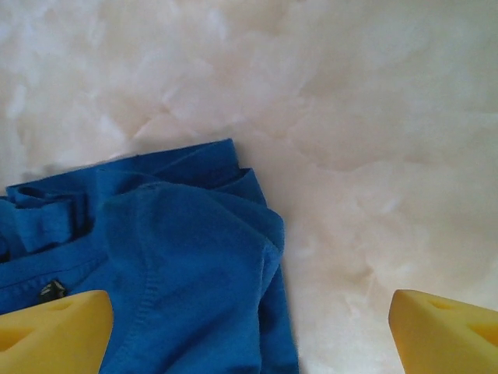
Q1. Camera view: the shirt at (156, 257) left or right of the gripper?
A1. Left.

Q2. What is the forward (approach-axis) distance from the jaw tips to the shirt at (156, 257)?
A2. 3.0 centimetres.

